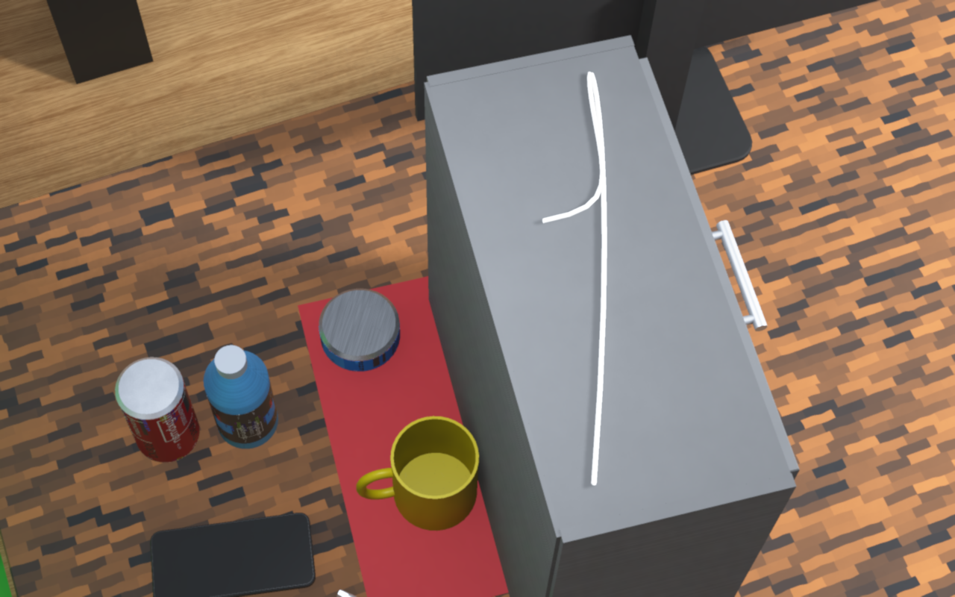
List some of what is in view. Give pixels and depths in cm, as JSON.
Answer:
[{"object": "can", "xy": [157, 409], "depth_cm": 153.2}]

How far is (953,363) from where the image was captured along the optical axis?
5.592 feet

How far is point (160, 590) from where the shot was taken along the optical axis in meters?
1.567

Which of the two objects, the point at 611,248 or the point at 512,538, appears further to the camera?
the point at 512,538

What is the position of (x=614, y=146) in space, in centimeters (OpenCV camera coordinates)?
(11.5, -12.7, 133.8)

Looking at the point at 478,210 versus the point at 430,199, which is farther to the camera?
the point at 430,199

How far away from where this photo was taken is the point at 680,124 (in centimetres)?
182.4

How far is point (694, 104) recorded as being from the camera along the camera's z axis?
1.837 m

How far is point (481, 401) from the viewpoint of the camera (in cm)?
145.7

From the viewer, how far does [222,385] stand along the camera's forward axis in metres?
1.540

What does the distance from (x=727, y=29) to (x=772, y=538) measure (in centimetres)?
54.2

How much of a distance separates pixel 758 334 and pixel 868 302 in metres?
0.129

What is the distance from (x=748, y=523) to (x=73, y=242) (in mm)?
856

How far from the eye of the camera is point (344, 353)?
5.438 ft

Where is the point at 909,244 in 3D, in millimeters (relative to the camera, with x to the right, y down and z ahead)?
(479, -60, 1770)

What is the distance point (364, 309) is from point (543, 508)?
0.517 m

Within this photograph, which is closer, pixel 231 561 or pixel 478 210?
pixel 478 210

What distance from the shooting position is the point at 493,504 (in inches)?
60.68
